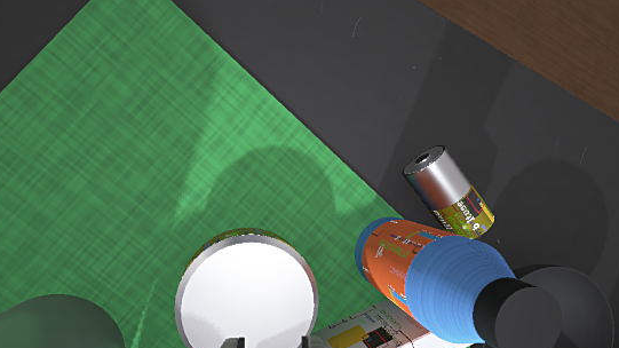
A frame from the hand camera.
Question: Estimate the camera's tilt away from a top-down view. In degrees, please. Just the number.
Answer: 13

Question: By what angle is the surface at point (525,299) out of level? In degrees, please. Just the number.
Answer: 0

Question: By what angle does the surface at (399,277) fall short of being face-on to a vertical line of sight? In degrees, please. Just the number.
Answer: 90

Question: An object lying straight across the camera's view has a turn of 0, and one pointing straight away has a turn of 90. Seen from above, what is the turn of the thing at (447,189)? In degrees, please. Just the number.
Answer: 51

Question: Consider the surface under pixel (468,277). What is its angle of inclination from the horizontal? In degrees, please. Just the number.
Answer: 63

